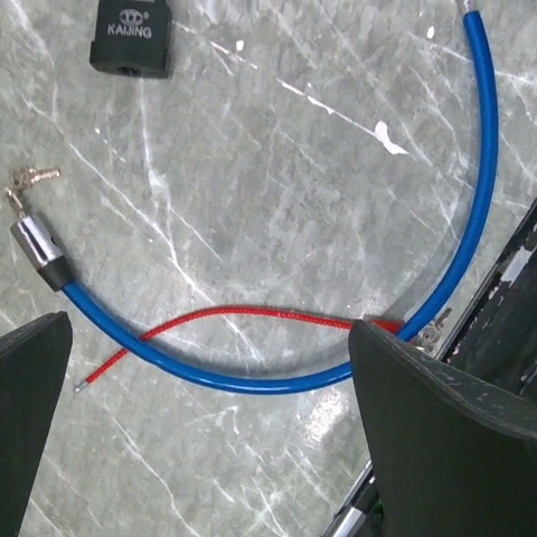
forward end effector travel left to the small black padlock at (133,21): 275 millimetres
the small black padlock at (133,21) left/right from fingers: Left 65 millimetres
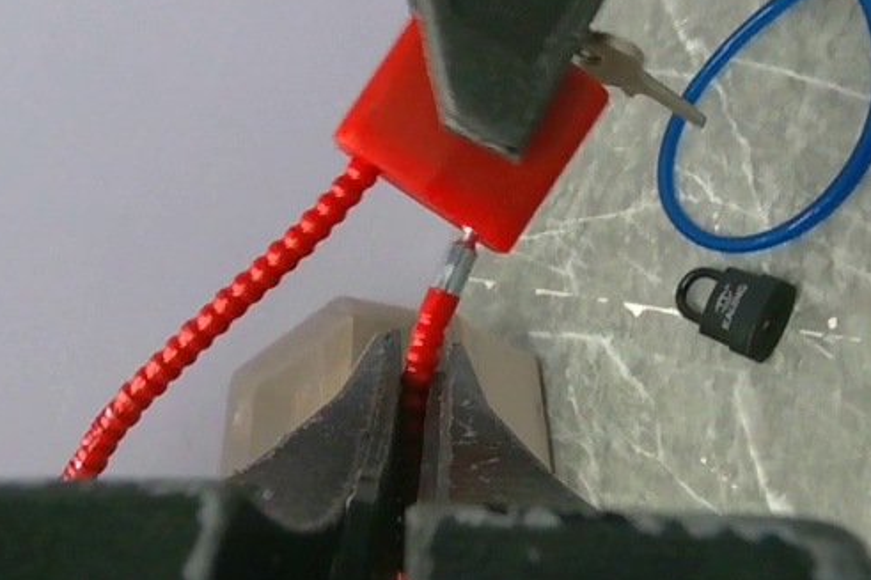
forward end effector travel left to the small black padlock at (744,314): 218 millimetres
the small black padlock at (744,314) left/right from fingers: Right 195 millimetres
